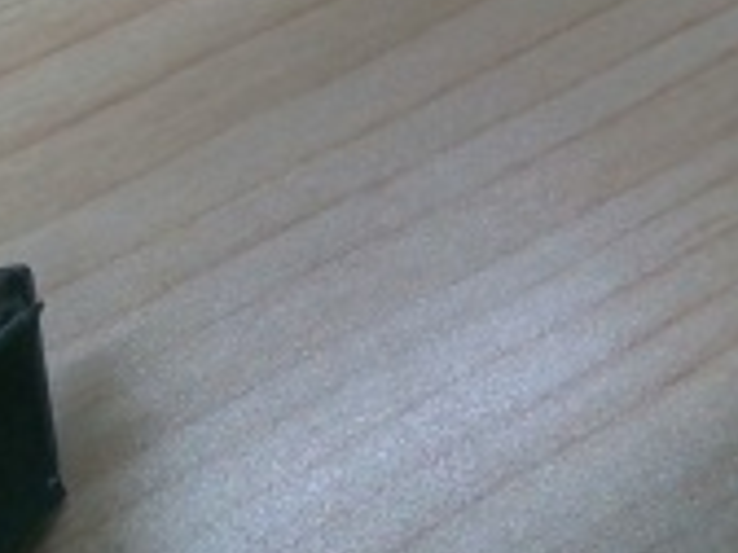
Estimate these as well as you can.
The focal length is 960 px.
Prompt: distance camera the surface at column 621, row 463
Give it in centimeters. Digits only.
Response: 10.5

Prompt: Can you tell how far the surface at column 230, row 414 is from the camera? Give it in centimeters. Digits only.
Response: 10.8

Prompt: Is the gap between the camera and the surface at column 72, row 471 smaller than 20 cm?
Response: yes

Prompt: Checking: how far is the surface at column 116, row 10 from my camera right now? Give it in centimeters. Digits only.
Response: 13.0

Prompt: Distance from the surface at column 103, row 24 to the surface at column 678, row 226? Give it in centimeters. Digits only.
Response: 8.0

Prompt: What is the depth value of the surface at column 678, row 226? Give it in centimeters. Digits only.
Response: 11.7

Prompt: Please tell me the depth of the surface at column 107, row 296 as seen from the camera. Give it in centimeters. Digits only.
Response: 11.4

Prompt: What's the depth of the surface at column 103, row 24 in this frame? Give it in centimeters. Digits only.
Response: 12.9

